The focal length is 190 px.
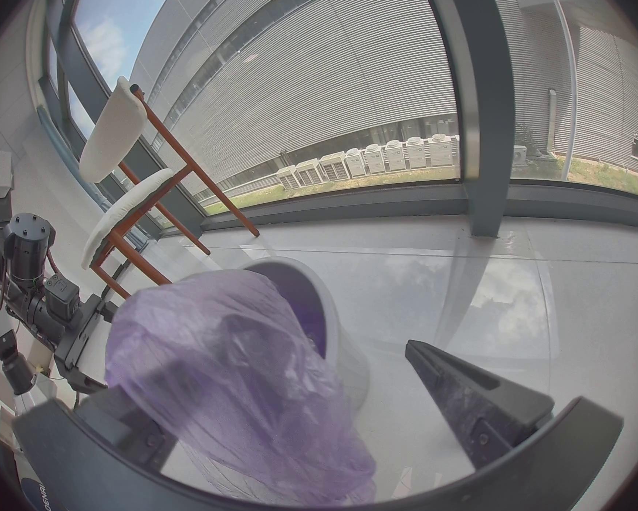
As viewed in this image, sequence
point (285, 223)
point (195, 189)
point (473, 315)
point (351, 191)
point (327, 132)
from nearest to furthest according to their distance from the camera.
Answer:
point (473, 315) < point (327, 132) < point (351, 191) < point (285, 223) < point (195, 189)

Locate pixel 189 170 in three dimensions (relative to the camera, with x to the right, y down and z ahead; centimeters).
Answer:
(-44.2, -28.9, 53.8)

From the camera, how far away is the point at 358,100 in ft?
1.246

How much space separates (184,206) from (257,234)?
68.5 cm

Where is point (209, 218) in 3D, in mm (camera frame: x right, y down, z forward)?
(-715, -235, 1119)

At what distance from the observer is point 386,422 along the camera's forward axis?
239mm

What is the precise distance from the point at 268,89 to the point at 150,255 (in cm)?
223.3

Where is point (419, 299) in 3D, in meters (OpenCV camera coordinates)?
(0.199, 0.087, 0.345)

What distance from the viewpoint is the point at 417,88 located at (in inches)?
11.98

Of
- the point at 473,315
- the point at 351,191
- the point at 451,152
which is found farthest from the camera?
the point at 351,191

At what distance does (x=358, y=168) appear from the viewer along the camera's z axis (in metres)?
0.536

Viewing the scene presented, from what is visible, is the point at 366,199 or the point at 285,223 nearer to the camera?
the point at 366,199

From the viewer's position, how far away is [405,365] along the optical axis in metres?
0.285

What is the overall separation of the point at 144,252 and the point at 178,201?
1.873m

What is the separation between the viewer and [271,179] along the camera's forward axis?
713 millimetres

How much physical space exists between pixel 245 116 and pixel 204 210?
82.8 centimetres

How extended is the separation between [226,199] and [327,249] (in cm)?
43.0

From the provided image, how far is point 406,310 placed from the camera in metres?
0.345

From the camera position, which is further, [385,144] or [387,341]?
[385,144]

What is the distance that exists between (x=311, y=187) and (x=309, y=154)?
12.9cm

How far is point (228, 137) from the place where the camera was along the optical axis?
0.607 m

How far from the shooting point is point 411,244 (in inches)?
17.02
